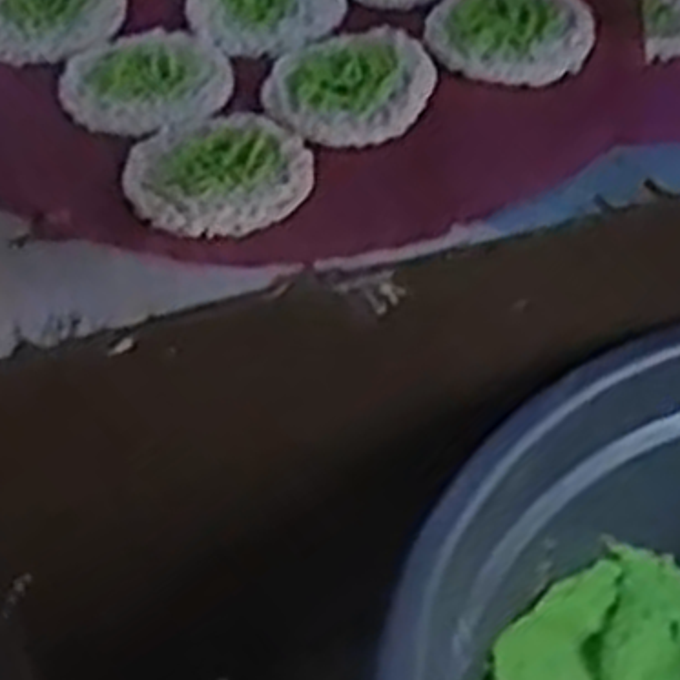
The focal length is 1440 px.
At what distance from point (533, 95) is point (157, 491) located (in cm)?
24.5

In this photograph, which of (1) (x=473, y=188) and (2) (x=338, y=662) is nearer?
(1) (x=473, y=188)

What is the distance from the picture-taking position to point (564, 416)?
612 mm

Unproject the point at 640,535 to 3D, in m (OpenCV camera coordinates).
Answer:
(0.138, 0.089, 0.681)

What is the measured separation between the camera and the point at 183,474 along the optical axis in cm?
63.5

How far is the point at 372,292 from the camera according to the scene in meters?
0.58

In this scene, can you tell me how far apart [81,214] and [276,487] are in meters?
0.16

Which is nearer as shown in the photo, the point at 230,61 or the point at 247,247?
the point at 247,247

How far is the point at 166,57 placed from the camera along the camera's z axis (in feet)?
2.20

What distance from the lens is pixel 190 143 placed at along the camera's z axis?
62.6 centimetres

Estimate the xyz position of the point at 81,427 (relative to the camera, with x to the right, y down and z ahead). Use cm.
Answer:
(-10.6, 3.6, 58.9)

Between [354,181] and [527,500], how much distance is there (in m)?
0.15

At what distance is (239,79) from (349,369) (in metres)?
0.16

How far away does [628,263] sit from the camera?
0.62 m

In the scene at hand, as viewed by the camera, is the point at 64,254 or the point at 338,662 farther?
the point at 338,662

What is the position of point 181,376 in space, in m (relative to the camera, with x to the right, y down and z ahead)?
(-0.064, 0.014, 0.578)

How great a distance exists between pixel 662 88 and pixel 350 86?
0.14 metres

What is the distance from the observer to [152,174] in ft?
2.00

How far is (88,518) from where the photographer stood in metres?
0.65

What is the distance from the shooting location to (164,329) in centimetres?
55.9

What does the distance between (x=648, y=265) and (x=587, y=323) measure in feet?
0.12
